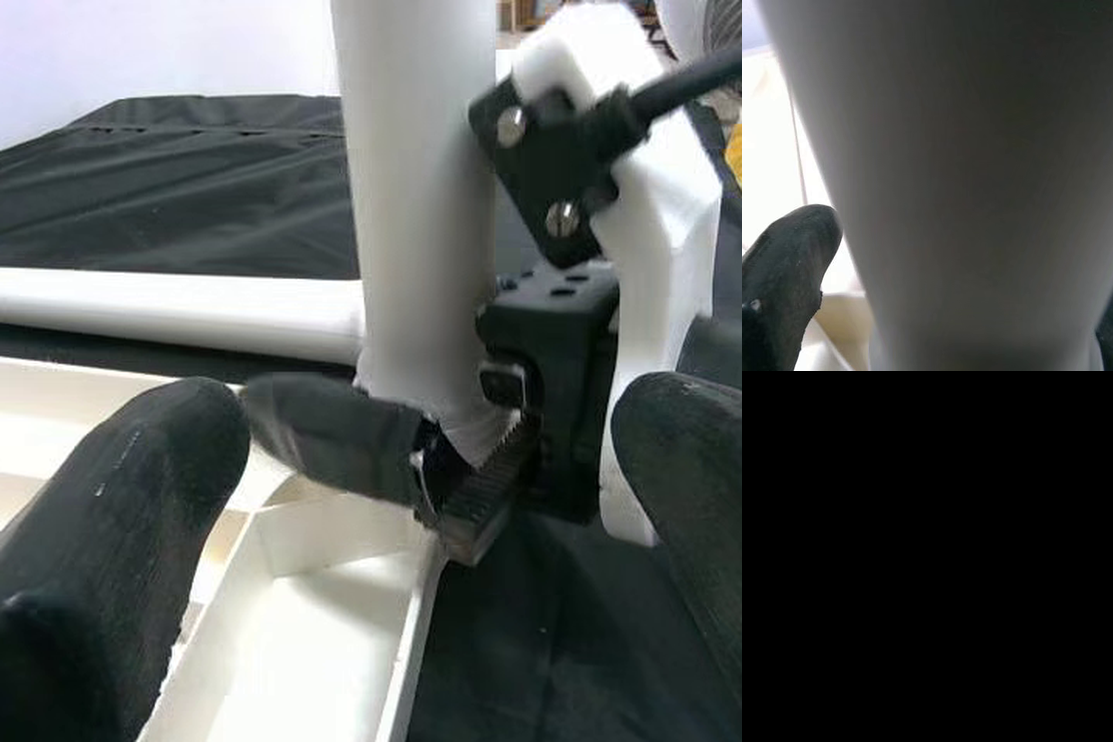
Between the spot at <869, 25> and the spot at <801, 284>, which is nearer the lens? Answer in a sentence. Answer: The closer one is the spot at <869, 25>.
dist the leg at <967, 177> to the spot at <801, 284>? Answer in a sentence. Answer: It's about 4.6 cm.
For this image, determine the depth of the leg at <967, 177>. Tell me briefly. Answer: 4.7 cm from the camera.
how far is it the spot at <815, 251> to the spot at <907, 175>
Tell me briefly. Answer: Around 4.4 cm.
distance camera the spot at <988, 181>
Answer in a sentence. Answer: The camera is 4.6 cm from the spot at <988, 181>.
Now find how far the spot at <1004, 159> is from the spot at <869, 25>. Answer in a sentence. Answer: That's roughly 2.6 cm.
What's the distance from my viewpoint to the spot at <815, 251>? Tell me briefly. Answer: Depth: 7.8 cm.
